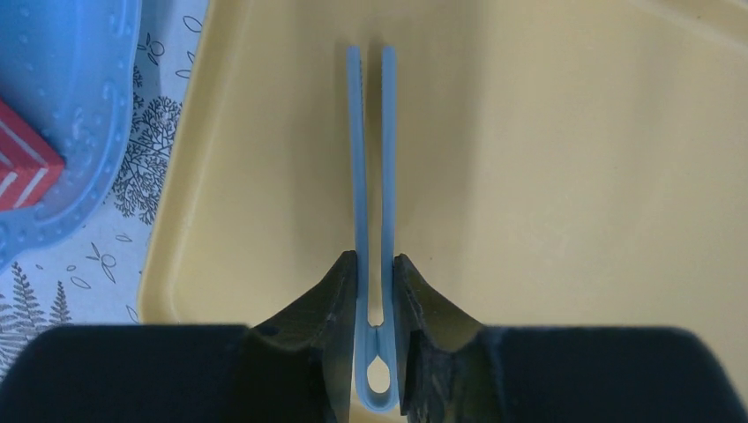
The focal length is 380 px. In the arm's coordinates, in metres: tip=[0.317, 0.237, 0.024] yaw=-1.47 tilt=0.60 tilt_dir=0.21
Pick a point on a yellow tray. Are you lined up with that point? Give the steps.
Yellow tray: at (572, 107)
Going straight down, the gripper lands at: (377, 252)
Offset right in the picture ≈ 0.074 m
Offset up in the picture ≈ 0.058 m
Picture right, in the arm's axes = (cos(yaw), sin(yaw)) = (cos(-1.47), sin(-1.47)) = (0.101, -0.995)
Picture up, in the arm's axes = (-sin(yaw), cos(yaw)) = (0.995, 0.101)
Move = offset right × picture right + offset up × picture up = 0.074 × (0.101, -0.995) + 0.058 × (0.995, 0.101) = (0.065, -0.068) m
Goal = tip + move = (0.317, 0.237) + (0.065, -0.068) = (0.382, 0.169) m
Distance to move = √(0.065² + (-0.068)²) = 0.094 m
Lined up (within 0.02 m)? 0.094 ≥ 0.02, so no
